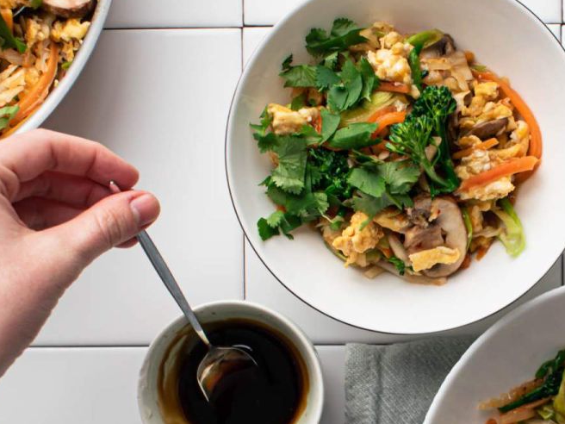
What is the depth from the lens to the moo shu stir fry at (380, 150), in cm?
77.8
